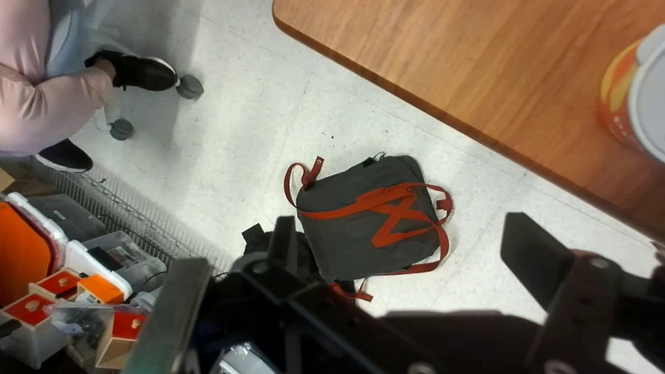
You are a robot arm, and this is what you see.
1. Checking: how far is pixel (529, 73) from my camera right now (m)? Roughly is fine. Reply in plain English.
Relative to the camera, pixel (529, 73) sits at a depth of 0.22 m.
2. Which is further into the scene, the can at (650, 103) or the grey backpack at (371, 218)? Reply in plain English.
Ranking the can at (650, 103) and the grey backpack at (371, 218) by depth, the farther comes out as the grey backpack.
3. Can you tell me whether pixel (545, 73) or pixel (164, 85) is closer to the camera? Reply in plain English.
Between pixel (164, 85) and pixel (545, 73), the nearer to the camera turns out to be pixel (545, 73).
